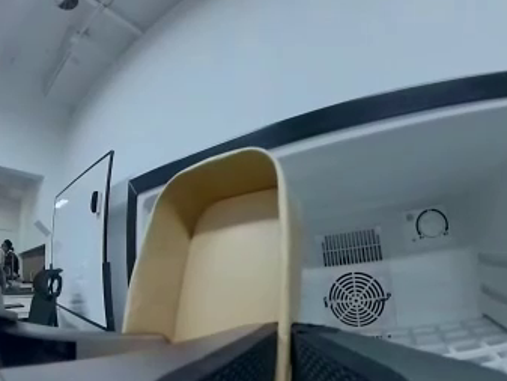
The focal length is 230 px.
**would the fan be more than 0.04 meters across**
Yes

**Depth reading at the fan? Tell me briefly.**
0.312 meters.

